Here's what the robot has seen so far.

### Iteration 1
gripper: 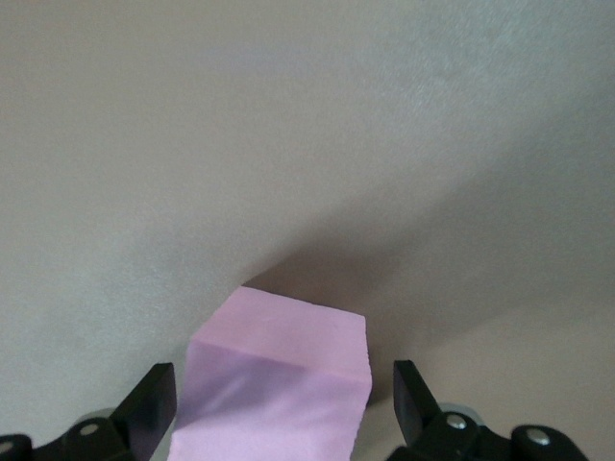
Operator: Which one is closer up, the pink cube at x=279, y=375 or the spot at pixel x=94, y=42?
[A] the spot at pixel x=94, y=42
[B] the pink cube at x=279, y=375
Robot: [B]

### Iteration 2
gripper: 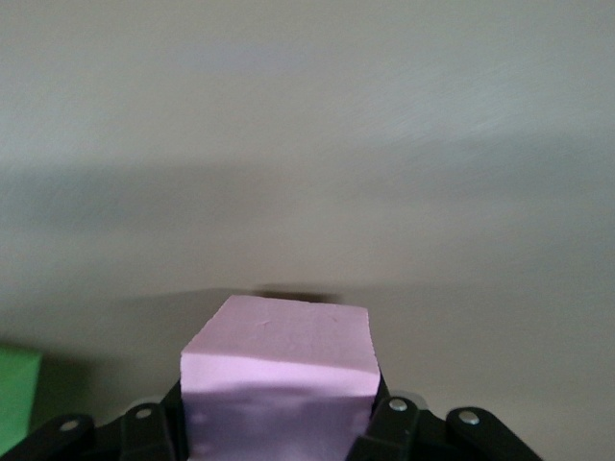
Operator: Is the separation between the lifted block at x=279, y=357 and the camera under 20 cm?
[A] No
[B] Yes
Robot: [B]
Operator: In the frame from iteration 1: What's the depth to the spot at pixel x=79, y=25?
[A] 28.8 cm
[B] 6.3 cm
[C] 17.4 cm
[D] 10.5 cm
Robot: [C]
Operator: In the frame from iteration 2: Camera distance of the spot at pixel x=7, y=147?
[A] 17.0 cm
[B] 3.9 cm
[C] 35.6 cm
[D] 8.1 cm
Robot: [A]
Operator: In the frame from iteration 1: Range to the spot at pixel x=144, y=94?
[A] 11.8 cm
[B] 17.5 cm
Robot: [B]
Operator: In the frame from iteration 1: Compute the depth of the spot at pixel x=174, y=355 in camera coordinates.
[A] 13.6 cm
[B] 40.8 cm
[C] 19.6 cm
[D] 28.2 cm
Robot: [C]
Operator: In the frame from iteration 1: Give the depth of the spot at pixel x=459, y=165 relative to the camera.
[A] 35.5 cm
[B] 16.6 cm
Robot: [B]
